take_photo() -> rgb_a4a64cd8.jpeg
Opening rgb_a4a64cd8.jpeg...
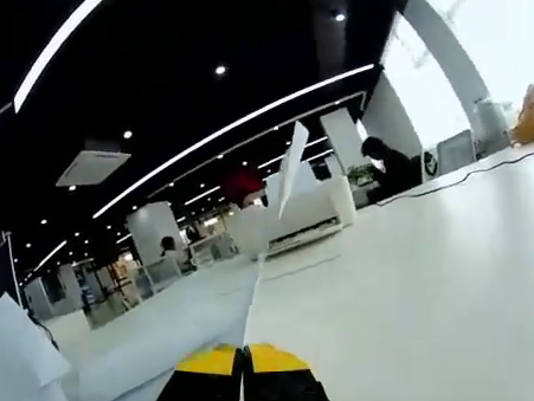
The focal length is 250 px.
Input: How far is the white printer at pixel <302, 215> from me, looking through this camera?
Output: about 0.79 m
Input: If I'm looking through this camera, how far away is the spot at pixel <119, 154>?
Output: about 3.03 m
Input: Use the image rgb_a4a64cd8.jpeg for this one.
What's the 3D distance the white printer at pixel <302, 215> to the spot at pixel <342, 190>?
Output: about 0.15 m
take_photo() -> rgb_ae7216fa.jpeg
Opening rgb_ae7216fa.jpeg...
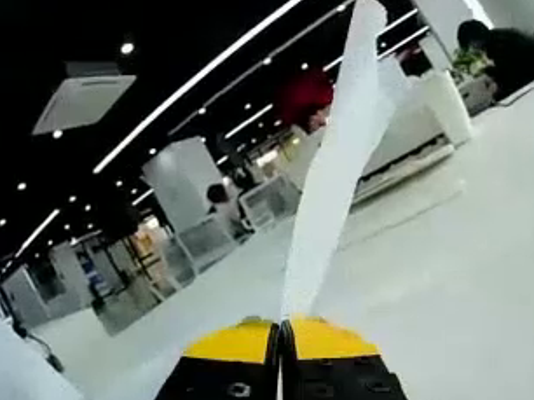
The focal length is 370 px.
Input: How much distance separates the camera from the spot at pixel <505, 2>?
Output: about 4.05 m
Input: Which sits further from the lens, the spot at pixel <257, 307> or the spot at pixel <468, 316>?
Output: the spot at pixel <257, 307>
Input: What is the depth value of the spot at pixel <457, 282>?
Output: about 0.24 m
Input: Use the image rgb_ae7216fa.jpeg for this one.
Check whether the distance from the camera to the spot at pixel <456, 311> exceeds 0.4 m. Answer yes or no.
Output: no
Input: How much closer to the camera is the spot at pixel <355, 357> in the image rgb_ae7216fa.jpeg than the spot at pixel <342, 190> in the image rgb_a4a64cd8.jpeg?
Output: 0.63 m
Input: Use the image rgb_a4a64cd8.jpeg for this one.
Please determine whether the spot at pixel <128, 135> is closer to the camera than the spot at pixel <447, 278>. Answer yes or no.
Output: no
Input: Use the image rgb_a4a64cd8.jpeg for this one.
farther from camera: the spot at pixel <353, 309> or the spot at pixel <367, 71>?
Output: the spot at pixel <367, 71>
